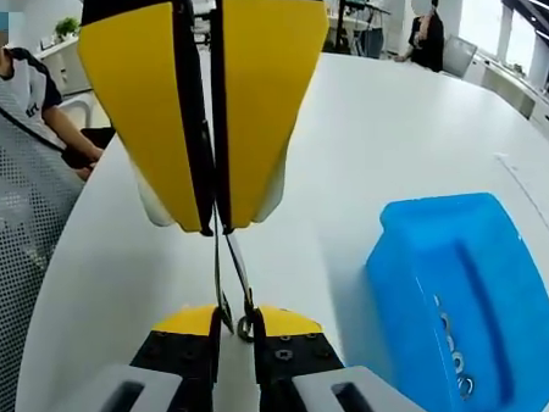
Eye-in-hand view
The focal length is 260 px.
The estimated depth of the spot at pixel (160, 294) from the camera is 0.143 meters.
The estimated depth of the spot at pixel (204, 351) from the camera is 0.070 meters.
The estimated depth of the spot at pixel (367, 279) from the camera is 0.161 meters.
